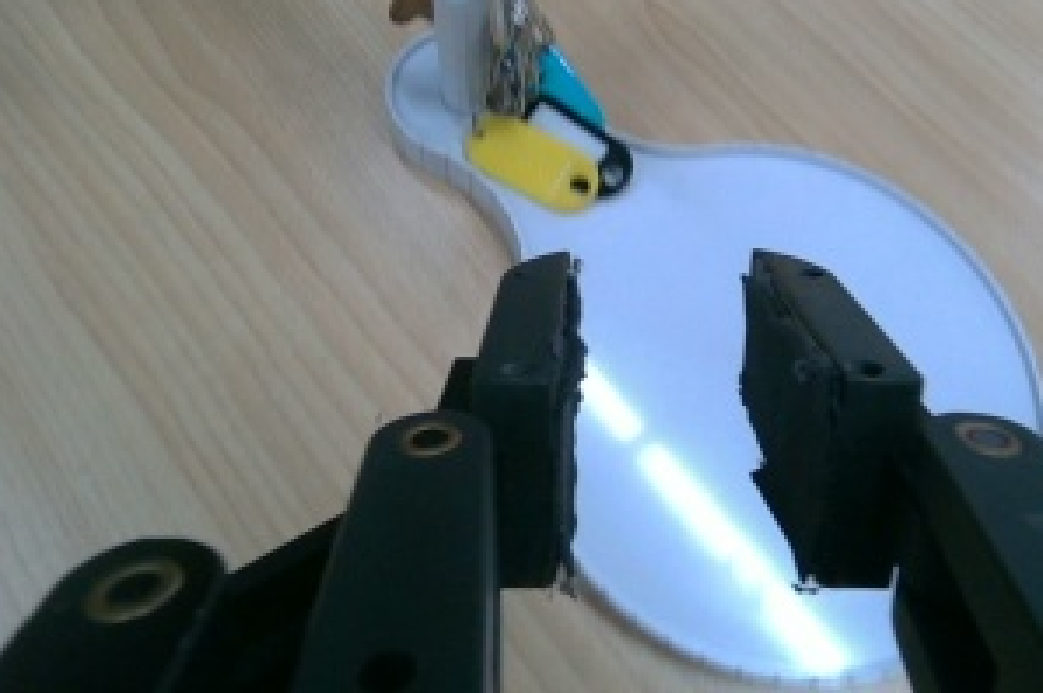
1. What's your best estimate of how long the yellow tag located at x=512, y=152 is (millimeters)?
About 46mm
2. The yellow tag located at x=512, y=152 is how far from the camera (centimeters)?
About 25.7cm
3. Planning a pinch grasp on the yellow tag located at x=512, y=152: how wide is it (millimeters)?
About 23mm
